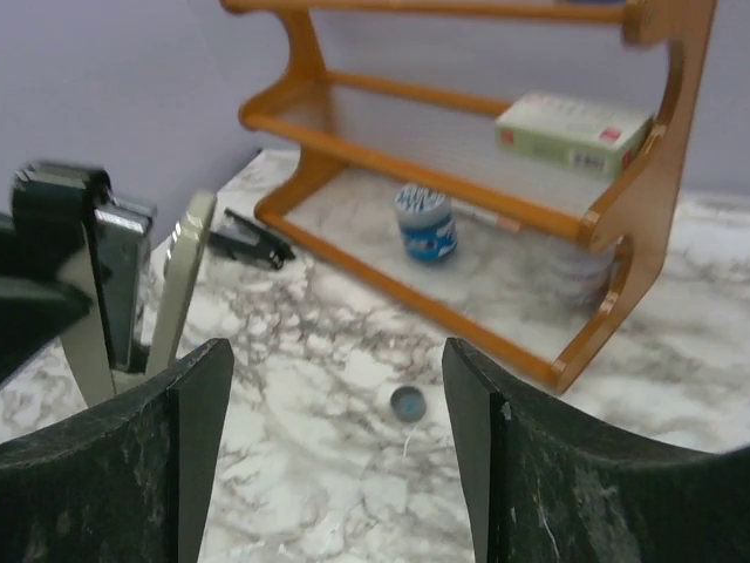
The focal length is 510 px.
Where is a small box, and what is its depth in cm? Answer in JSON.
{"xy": [579, 134], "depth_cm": 39.3}
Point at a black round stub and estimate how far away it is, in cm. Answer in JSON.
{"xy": [407, 401], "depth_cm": 48.2}
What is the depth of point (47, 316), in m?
0.192
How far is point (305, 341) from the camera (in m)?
0.580
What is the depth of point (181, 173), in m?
0.869
